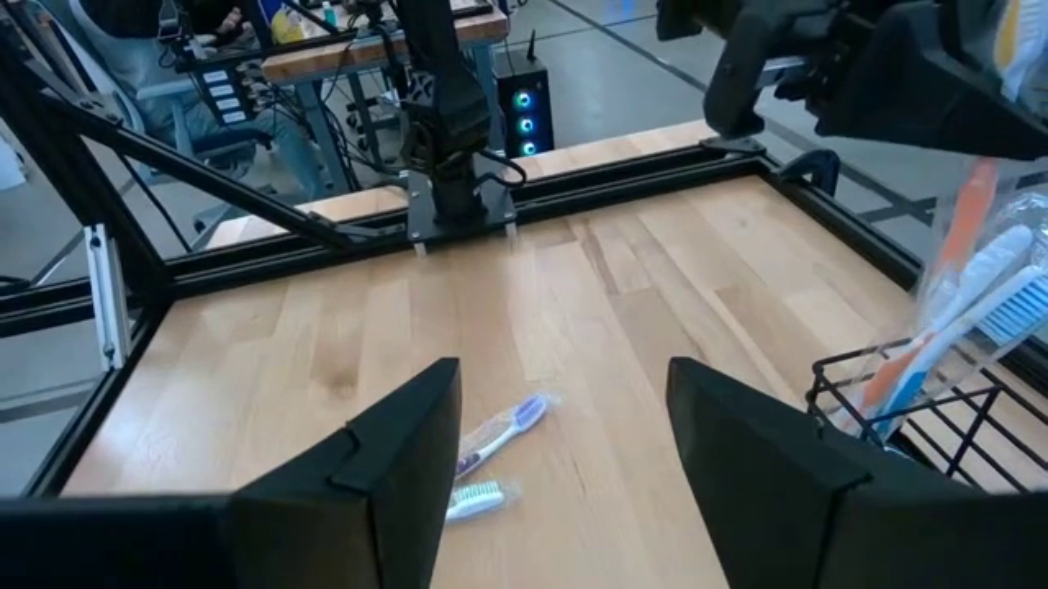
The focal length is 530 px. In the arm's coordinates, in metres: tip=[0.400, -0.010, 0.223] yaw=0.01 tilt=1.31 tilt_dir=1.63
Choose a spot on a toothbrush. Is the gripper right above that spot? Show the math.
Toothbrush: pixel (529, 411)
Going straight down, the gripper lands: below the picture
Error right in the picture: about -0.041 m
Error up in the picture: about 0.191 m
Picture right, in the arm's axes = (cos(yaw), sin(yaw)) = (cos(0.01), sin(0.01)) = (1.000, 0.010)
Picture up, in the arm's axes = (-sin(yaw), cos(yaw)) = (-0.010, 1.000)
Move = error right * picture right + error up * picture up = -0.041 * (1.000, 0.010) + 0.191 * (-0.010, 1.000) = (-0.043, 0.191) m
Target = tip + move = (0.400, -0.010) + (-0.043, 0.191) = (0.357, 0.181) m
Distance to move = sqrt((-0.043)^2 + 0.191^2) = 0.196 m
Lined up (within 0.02 m)? 0.196 >= 0.02, so no
